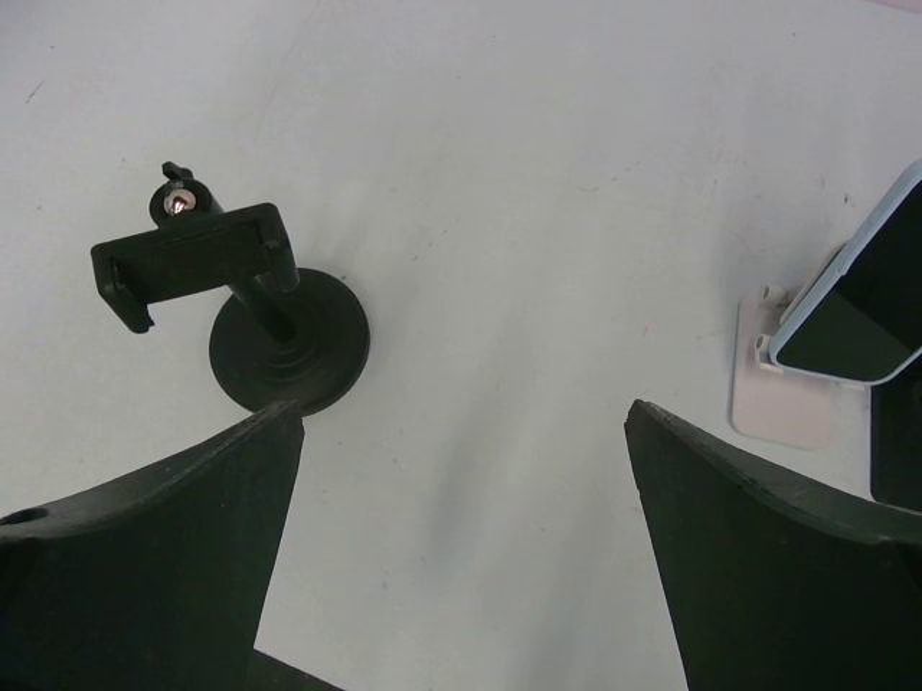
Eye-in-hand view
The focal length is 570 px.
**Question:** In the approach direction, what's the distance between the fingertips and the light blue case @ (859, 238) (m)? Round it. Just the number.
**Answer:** 0.14

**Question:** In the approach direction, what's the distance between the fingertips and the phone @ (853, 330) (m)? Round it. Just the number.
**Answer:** 0.13

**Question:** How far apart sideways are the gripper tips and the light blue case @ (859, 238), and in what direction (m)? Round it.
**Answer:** 0.20 to the right

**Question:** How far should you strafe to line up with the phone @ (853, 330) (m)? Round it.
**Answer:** 0.23 to the right

